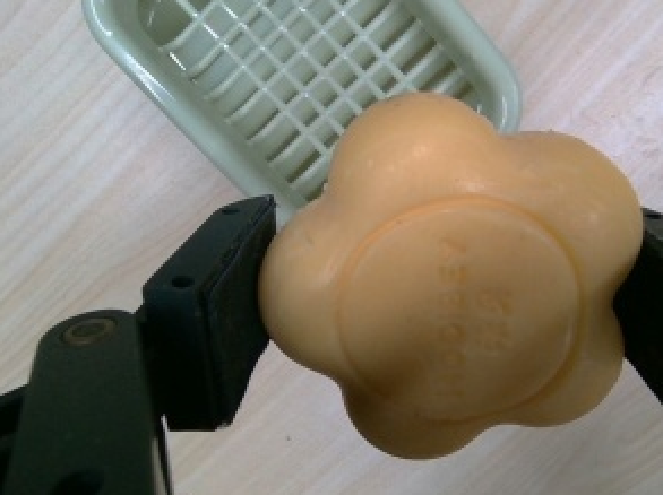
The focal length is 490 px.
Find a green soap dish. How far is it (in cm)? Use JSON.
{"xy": [263, 46], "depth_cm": 16.3}
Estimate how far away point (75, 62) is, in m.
0.173
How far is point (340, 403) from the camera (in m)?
0.200
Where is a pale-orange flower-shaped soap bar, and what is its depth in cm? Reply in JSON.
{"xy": [444, 272], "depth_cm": 7.4}
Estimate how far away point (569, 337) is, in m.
0.079
